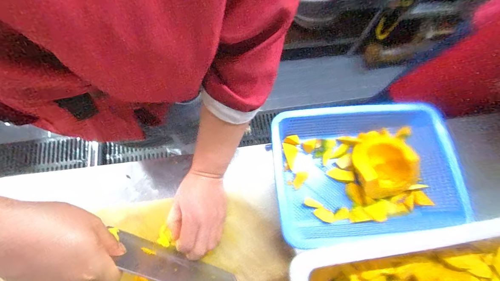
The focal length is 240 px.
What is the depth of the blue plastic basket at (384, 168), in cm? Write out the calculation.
Edges: (275, 180), (465, 182)
True size ≈ 34.8 cm
Size in pixels = √((465 − 275)² + (182 − 180)²) = 190 px
Depth = focal length × true size / size in pixels = 240 × 34.8 / 190 = 44.0 cm
